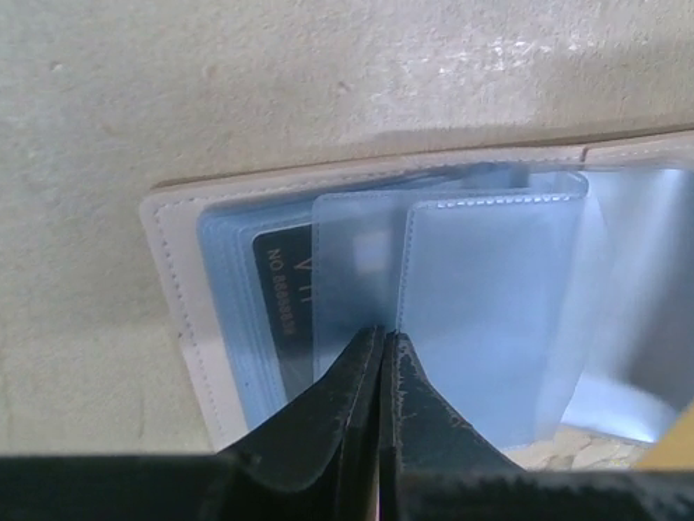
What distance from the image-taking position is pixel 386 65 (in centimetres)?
12.5

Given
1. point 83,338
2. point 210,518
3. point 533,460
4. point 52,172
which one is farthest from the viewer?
point 533,460

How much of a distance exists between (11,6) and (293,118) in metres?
0.053

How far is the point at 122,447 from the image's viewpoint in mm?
183

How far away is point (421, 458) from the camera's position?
2.93 inches

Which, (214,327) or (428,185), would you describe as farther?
(214,327)

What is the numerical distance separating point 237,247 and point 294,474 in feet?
0.259

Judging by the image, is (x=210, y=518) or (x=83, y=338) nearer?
(x=210, y=518)

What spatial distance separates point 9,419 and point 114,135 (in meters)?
0.090

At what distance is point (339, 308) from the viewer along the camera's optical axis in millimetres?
145

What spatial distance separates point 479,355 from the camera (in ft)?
0.503

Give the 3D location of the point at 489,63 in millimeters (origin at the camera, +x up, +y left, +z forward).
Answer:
(43, -31, 127)

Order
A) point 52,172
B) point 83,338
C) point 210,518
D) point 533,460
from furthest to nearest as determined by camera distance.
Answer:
1. point 533,460
2. point 83,338
3. point 52,172
4. point 210,518

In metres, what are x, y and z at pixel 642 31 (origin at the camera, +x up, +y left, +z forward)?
(0.052, -0.067, 0.127)

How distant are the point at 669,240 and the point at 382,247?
7.7cm

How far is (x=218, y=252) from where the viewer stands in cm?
14.3

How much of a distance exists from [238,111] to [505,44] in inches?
2.31

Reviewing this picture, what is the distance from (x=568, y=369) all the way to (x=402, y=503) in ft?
0.482

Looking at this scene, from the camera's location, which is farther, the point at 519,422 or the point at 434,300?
the point at 519,422

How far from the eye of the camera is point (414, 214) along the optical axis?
0.133 metres

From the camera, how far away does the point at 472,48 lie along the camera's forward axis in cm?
12.5

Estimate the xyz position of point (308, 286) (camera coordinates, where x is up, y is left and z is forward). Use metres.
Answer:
(-0.006, 0.009, 0.143)

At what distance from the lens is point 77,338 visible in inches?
6.16
